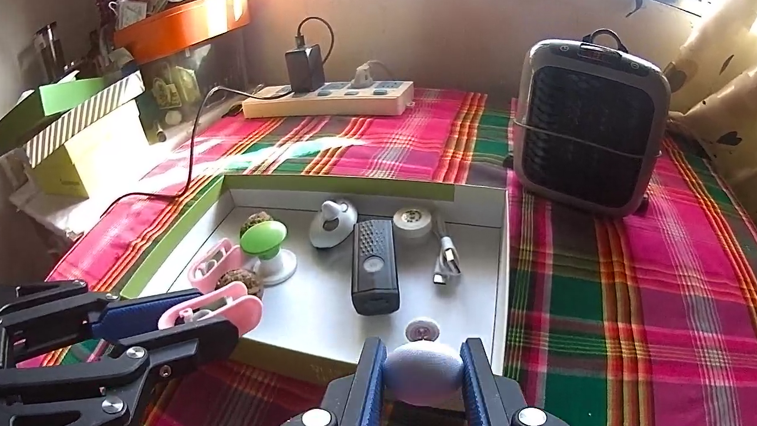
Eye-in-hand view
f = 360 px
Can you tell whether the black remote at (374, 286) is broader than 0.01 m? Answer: yes
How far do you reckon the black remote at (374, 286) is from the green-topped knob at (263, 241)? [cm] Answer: about 8.2 cm
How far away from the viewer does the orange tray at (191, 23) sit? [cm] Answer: about 40.2 cm
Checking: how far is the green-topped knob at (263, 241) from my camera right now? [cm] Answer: about 21.9 cm
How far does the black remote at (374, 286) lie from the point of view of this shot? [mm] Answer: about 199 mm
